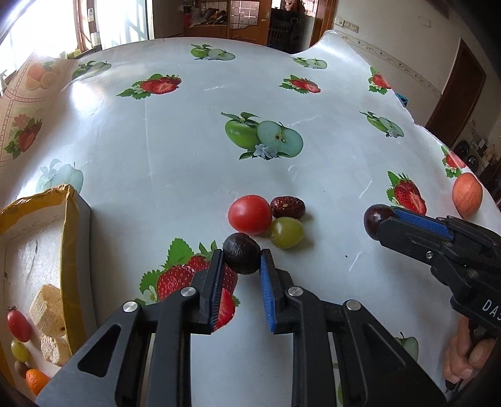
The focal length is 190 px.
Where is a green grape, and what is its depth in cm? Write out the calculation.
Location: (286, 231)
Edges: (269, 232), (303, 232)
Span in the image = 303 - 269 = 34 px
True span ≈ 2.4 cm
Depth = focal length * true span / span in the image = 190 * 2.4 / 34 = 13.4 cm
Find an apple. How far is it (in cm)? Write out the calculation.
Location: (286, 140)
Edges: (257, 126), (302, 148)
Span in the image = sqrt((302 - 257)^2 + (148 - 126)^2) = 50 px
True span ≈ 5.4 cm
Depth = focal length * true span / span in the image = 190 * 5.4 / 50 = 20.5 cm
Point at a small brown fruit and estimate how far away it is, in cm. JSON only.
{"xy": [291, 207], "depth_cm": 14.2}
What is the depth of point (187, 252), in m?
0.129
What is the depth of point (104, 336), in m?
0.045
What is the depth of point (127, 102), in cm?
18.1
